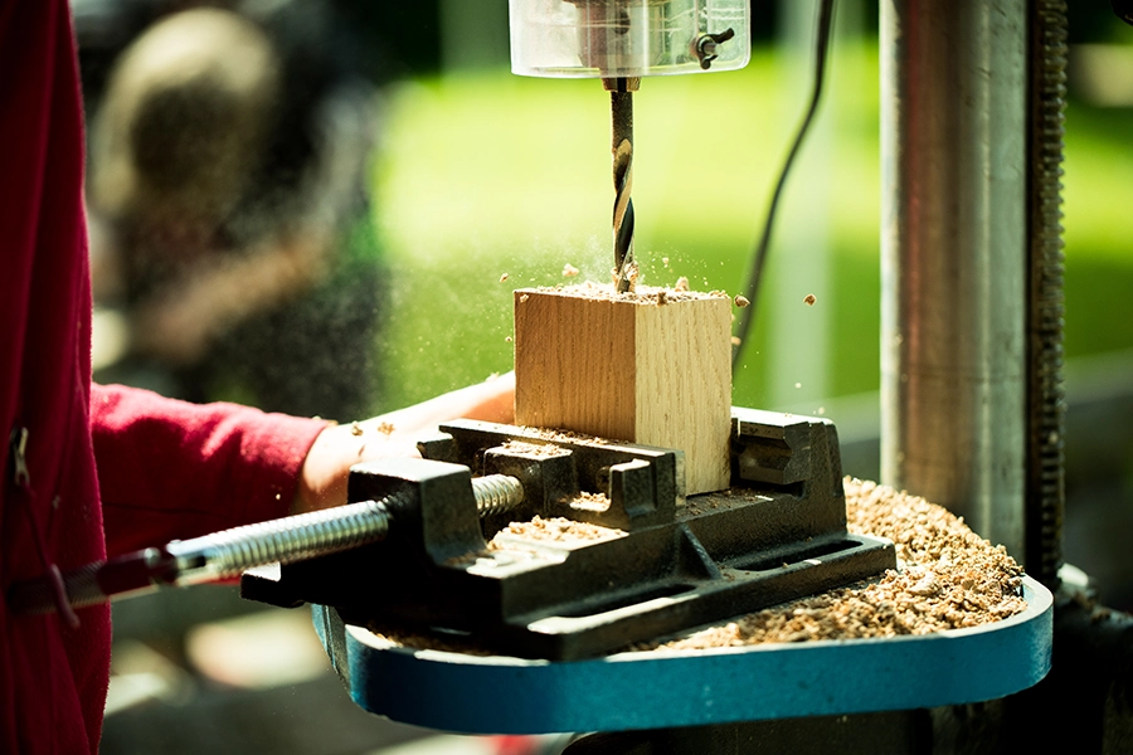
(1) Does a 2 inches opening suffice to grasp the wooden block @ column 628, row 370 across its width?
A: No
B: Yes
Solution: A
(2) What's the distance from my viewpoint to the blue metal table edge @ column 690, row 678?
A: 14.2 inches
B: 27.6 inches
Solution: B
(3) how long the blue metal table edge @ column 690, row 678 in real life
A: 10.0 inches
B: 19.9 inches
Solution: A
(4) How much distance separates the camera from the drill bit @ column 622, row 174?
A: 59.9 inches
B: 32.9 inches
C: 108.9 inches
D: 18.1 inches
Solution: B
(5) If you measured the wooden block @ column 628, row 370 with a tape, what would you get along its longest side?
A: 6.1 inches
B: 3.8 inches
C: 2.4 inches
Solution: B
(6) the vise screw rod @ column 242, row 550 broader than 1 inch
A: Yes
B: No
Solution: B
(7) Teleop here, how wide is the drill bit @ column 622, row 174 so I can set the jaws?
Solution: 0.3 inches
